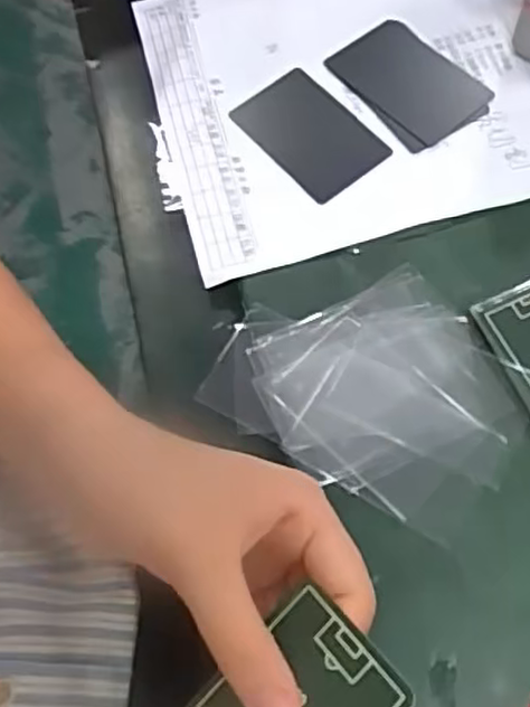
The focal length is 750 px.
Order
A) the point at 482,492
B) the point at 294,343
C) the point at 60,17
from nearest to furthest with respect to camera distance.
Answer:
the point at 482,492
the point at 294,343
the point at 60,17

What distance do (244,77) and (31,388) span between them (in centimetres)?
23.6

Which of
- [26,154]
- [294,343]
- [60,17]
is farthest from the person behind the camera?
[60,17]

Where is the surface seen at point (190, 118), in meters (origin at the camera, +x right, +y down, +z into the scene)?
(-0.042, -0.135, 0.432)

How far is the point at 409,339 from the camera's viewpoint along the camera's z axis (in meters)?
0.365

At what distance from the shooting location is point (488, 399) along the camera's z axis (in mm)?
348

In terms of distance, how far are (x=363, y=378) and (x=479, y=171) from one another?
0.135 m

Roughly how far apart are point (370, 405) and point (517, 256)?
0.358 ft

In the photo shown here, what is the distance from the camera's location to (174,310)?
0.395m

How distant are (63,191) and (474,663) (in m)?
1.233

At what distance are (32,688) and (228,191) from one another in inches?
10.29

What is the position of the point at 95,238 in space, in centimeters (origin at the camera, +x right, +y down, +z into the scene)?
(-29.8, -20.5, 135.0)

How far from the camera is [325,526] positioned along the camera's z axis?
257 millimetres

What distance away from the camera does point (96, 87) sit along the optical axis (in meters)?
0.469

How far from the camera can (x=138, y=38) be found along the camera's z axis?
0.469 metres

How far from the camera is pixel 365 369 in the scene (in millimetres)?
360

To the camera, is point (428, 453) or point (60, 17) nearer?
point (428, 453)

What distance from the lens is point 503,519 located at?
1.069ft

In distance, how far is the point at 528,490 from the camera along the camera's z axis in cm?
32.8

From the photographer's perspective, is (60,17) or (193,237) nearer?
(193,237)

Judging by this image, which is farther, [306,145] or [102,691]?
[306,145]

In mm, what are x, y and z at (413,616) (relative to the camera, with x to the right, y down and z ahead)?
(63, 111, 318)

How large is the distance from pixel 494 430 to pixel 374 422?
55mm
